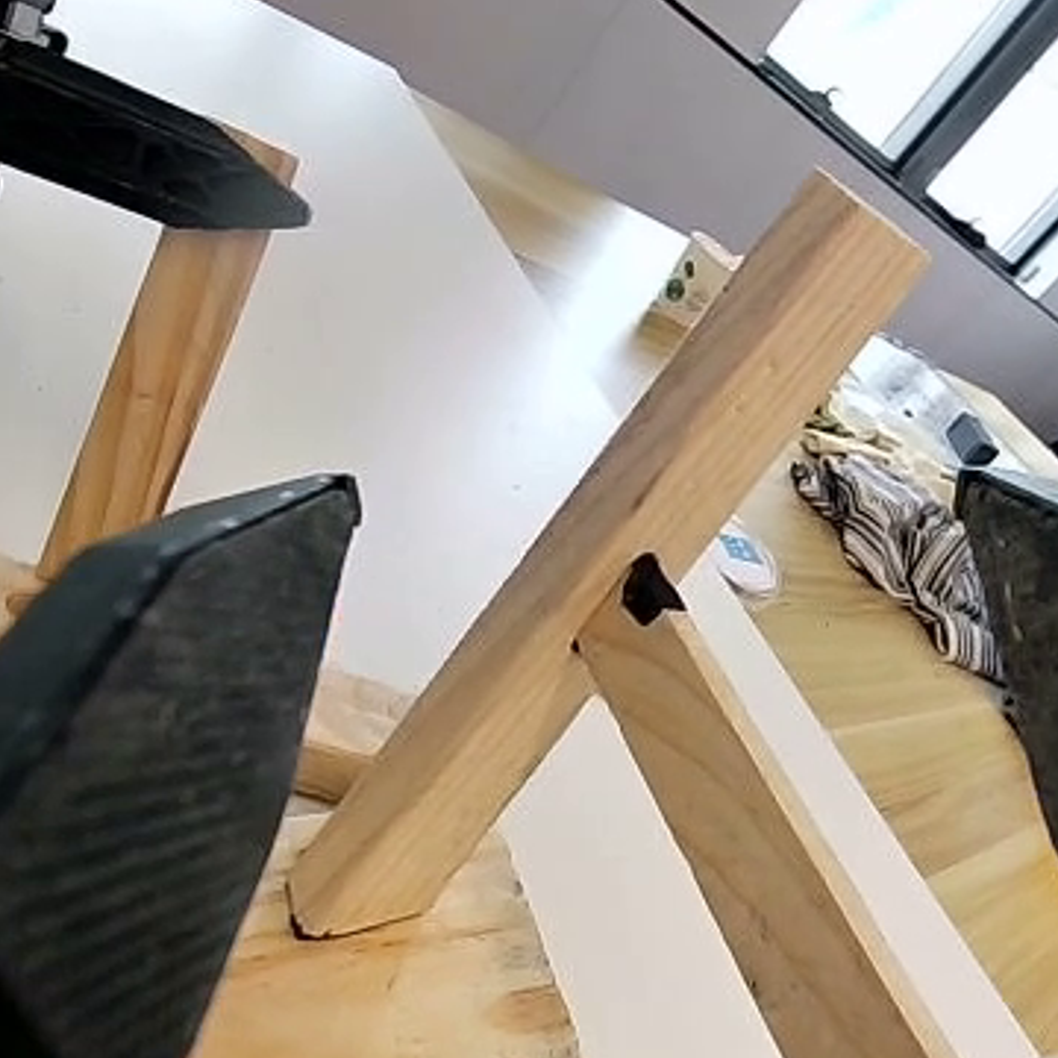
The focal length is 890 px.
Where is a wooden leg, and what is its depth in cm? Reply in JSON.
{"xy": [833, 268], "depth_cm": 19.0}
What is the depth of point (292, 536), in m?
0.086
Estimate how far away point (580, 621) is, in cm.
20.9
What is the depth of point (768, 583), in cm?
61.0
